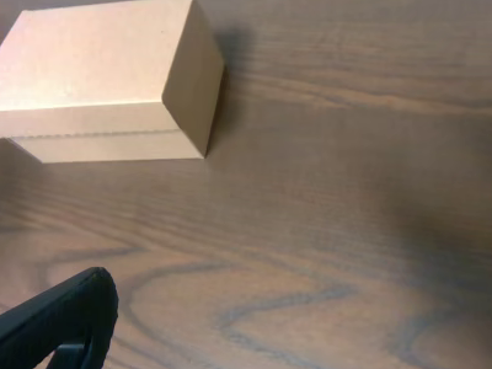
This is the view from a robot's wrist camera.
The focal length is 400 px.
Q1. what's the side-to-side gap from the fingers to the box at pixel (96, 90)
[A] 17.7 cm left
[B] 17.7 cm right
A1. A

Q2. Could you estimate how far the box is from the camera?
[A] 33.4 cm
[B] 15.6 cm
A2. A

